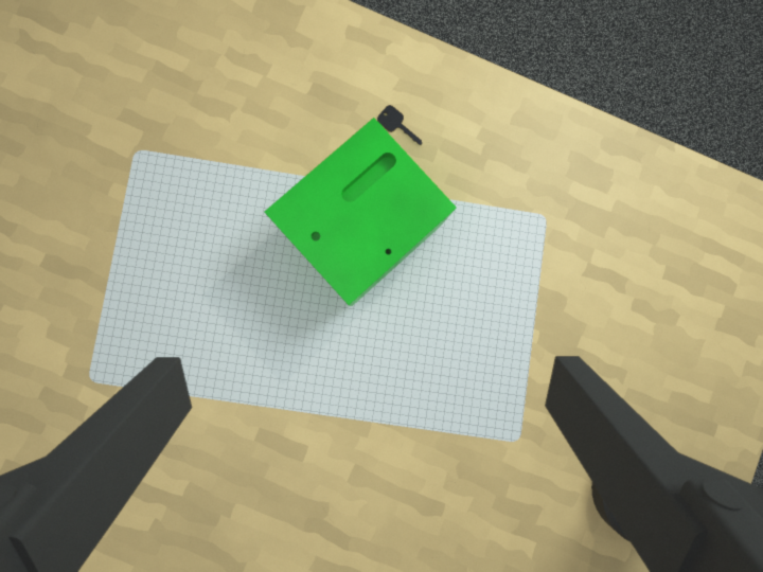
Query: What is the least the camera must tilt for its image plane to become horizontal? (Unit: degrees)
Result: 4
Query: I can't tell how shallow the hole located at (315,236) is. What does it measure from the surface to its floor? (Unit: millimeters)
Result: 6
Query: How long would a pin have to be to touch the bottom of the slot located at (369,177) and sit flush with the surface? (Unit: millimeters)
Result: 9
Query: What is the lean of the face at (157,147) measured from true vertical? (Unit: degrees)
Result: 88
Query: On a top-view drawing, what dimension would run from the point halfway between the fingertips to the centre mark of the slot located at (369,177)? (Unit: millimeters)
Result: 127
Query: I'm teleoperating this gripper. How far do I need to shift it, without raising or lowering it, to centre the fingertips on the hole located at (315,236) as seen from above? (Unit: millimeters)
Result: 89
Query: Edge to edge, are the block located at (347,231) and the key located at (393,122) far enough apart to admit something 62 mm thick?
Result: No.
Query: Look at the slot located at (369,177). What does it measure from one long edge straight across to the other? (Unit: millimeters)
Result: 14
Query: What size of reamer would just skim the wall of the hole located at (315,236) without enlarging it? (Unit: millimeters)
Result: 8
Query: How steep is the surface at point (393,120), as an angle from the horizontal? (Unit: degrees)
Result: 0
